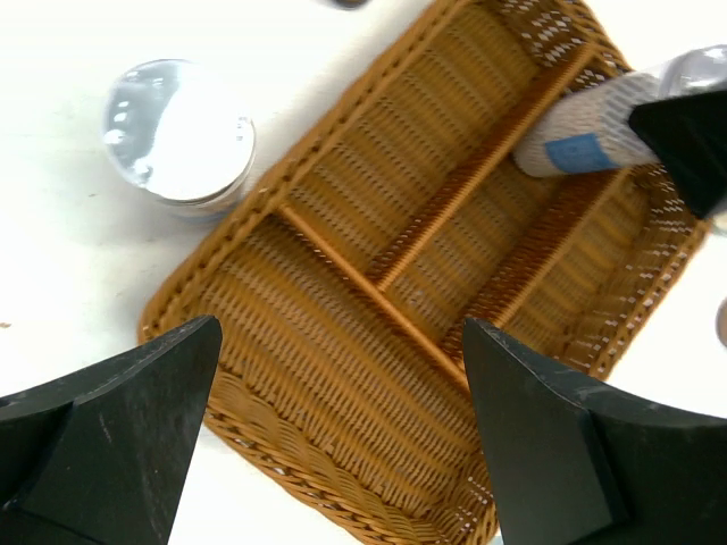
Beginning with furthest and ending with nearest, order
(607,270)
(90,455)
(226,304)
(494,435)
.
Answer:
(607,270) → (226,304) → (494,435) → (90,455)

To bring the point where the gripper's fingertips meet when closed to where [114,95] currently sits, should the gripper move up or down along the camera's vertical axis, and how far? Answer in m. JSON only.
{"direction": "up", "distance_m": 0.086}

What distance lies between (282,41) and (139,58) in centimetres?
10.2

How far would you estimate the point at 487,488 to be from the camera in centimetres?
34.3

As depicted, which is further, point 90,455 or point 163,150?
point 163,150

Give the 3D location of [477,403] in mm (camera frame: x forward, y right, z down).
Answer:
(131, 36, 37)

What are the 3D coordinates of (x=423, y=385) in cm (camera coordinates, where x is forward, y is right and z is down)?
(36.7, 5.6, 9.0)

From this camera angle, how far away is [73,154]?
0.973ft

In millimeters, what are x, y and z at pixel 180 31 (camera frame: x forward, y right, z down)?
(312, -124, -174)

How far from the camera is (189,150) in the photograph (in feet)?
0.579

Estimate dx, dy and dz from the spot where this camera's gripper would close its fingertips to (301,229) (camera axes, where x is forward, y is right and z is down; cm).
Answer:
(13.1, -2.8, -4.6)

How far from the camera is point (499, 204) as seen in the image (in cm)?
38.1

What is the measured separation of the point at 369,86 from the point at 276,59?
88 mm

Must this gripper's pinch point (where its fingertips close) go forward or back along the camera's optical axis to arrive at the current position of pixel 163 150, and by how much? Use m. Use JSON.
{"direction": "forward", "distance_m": 0.024}

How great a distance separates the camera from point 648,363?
1.453ft

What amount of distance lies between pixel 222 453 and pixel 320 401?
0.082 m

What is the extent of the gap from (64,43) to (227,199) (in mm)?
191

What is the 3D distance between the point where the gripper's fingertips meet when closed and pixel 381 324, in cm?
21.0

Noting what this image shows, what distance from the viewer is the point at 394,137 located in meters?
0.352

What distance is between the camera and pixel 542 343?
1.291 feet

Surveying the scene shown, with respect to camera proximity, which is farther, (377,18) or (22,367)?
(377,18)

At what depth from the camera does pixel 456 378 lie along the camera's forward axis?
315 mm

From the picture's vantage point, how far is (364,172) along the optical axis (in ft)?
1.141

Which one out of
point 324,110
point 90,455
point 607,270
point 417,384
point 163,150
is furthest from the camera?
point 607,270

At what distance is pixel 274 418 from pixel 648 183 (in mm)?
386

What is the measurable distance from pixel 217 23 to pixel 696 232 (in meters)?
0.420

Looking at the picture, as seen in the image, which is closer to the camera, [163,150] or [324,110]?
[163,150]
